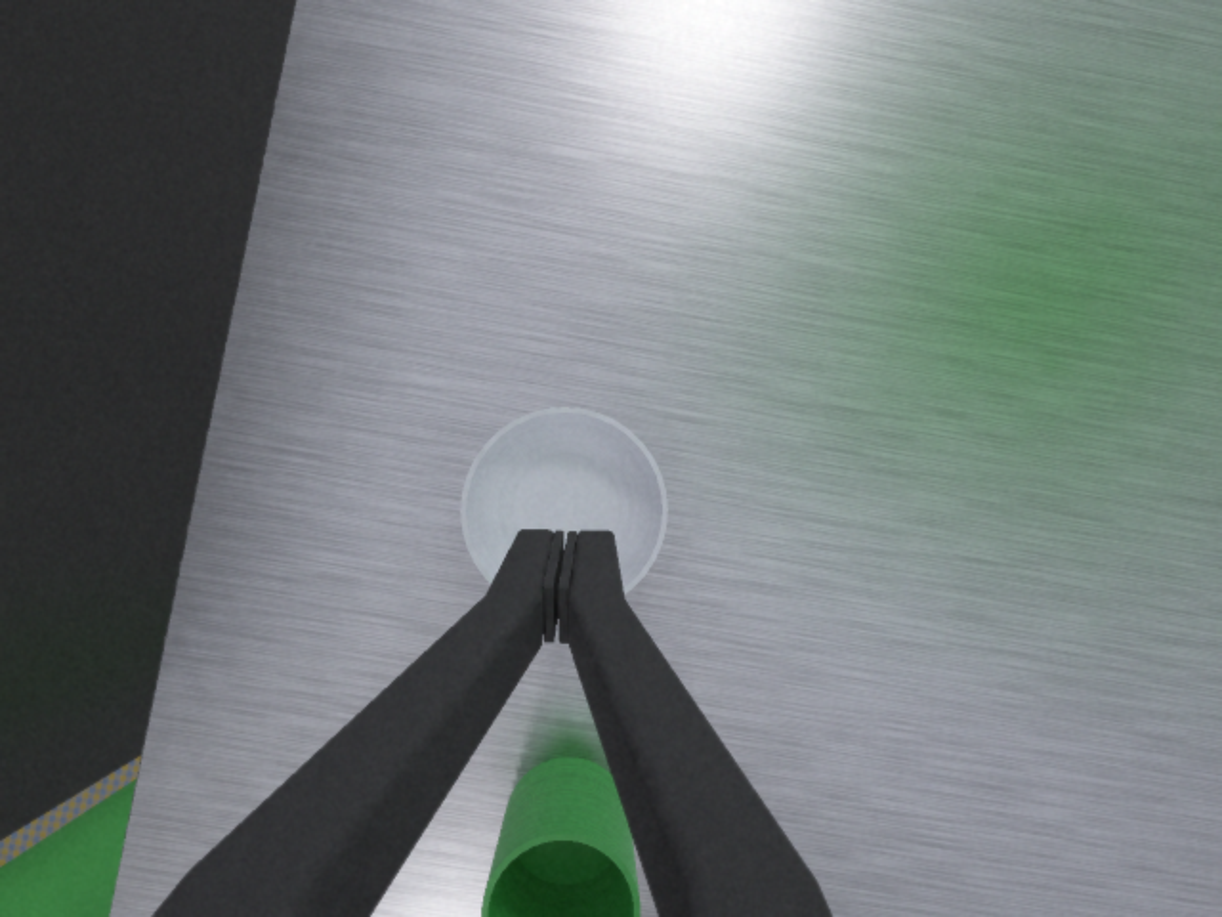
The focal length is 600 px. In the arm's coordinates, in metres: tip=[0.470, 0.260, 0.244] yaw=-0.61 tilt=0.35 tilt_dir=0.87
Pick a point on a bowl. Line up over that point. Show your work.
Bowl: at (566, 488)
Spot straight below the gripper: (580, 512)
Offset right in the image ≈ -0.008 m
Offset up in the image ≈ 0.014 m
Image right, in the arm's axes = (cos(yaw), sin(yaw)) = (cos(-0.61), sin(-0.61)) = (0.820, -0.573)
Image up, in the arm's axes = (-sin(yaw), cos(yaw)) = (0.573, 0.820)
Move = offset right × image right + offset up × image up = -0.008 × (0.820, -0.573) + 0.014 × (0.573, 0.820) = (0.001, 0.016) m
Target = tip + move = (0.470, 0.260) + (0.001, 0.016) = (0.471, 0.276) m
Distance to move = √(0.001² + 0.016²) = 0.016 m
Lined up before the move (within 0.02 m)? 0.016 < 0.02, so yes
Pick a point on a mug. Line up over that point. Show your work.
Mug: at (564, 868)
Spot straight below the gripper: (580, 512)
Offset right in the image ≈ -0.006 m
Offset up in the image ≈ -0.202 m
Image right, in the arm's axes = (cos(yaw), sin(yaw)) = (cos(-0.61), sin(-0.61)) = (0.820, -0.573)
Image up, in the arm's axes = (-sin(yaw), cos(yaw)) = (0.573, 0.820)
Move = offset right × image right + offset up × image up = -0.006 × (0.820, -0.573) + (-0.202) × (0.573, 0.820) = (-0.121, -0.162) m
Target = tip + move = (0.470, 0.260) + (-0.121, -0.162) = (0.349, 0.098) m
Distance to move = √((-0.121)² + (-0.162)²) = 0.202 m
Lined up before the move (within 0.02 m)? 0.202 ≥ 0.02, so no
